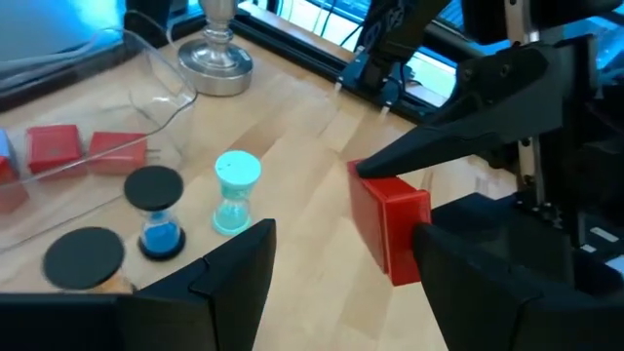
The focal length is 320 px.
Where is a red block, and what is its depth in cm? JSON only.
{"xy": [391, 206], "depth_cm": 10.9}
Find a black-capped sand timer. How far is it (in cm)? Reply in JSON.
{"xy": [154, 184], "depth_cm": 26.7}
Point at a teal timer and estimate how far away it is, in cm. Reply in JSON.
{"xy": [237, 165], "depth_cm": 30.8}
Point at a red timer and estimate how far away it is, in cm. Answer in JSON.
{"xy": [55, 151], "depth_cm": 34.0}
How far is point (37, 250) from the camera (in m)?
0.299
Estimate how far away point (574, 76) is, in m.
0.121
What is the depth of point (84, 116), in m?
0.421
